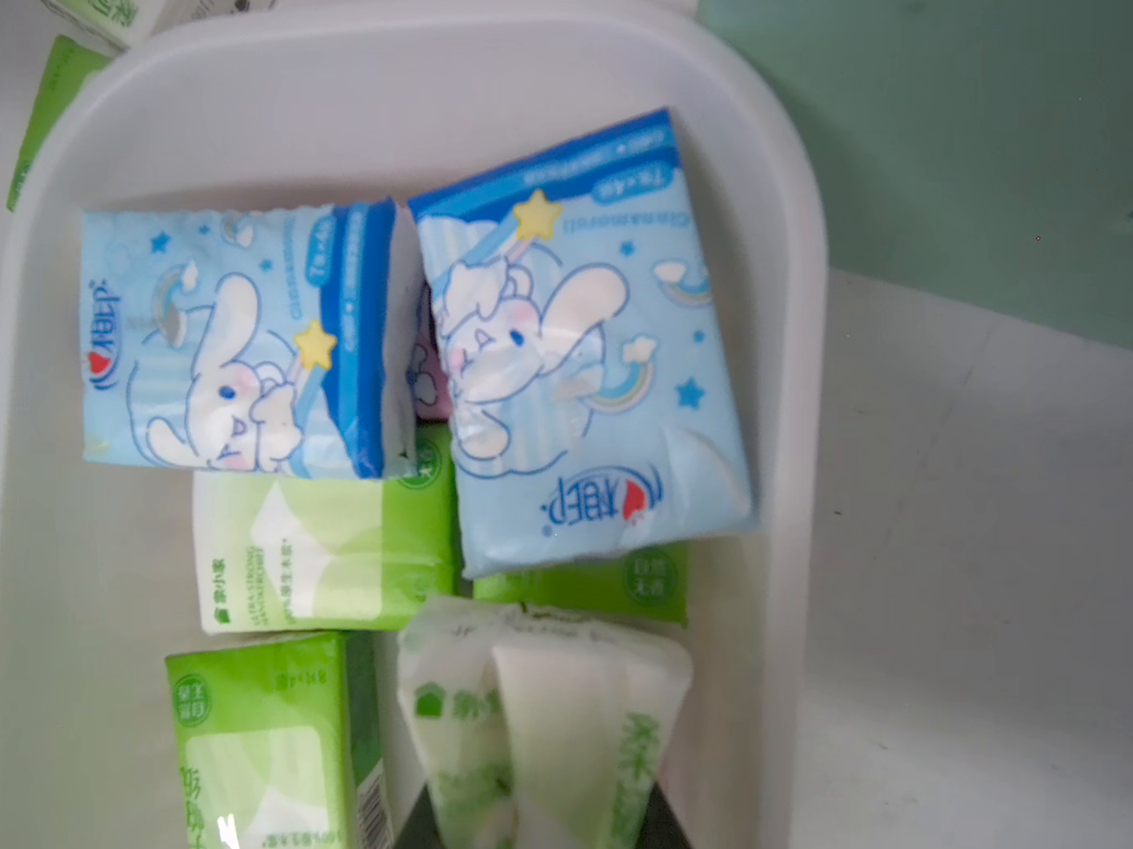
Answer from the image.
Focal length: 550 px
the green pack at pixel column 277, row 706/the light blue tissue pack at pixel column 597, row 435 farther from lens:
The green pack
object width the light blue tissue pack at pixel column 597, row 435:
1.9 inches
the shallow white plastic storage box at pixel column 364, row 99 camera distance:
4.6 inches
